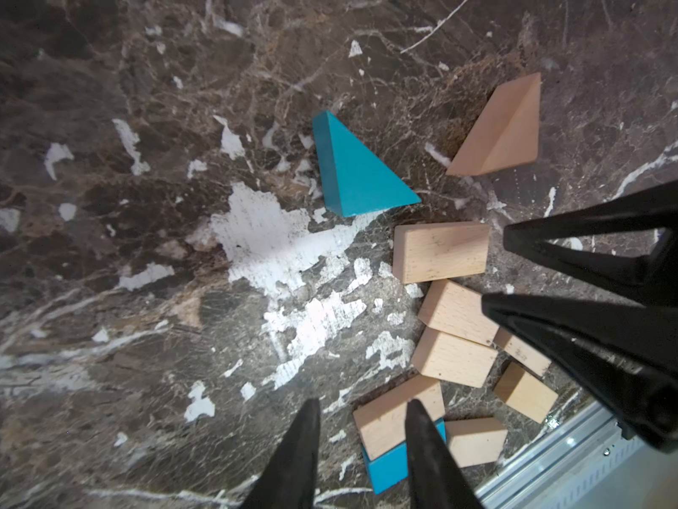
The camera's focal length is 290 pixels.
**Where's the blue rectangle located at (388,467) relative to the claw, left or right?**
right

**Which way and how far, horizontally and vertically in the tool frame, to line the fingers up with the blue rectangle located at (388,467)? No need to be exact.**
right: 2cm, down: 12cm

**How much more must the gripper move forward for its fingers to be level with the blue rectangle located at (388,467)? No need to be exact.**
5cm

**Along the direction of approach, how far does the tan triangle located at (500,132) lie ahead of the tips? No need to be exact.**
9cm

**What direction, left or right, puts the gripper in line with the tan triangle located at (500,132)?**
right

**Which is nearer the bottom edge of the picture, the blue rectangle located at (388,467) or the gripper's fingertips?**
the blue rectangle located at (388,467)

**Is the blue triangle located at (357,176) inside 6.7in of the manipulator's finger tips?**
yes

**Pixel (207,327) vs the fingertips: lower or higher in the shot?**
higher

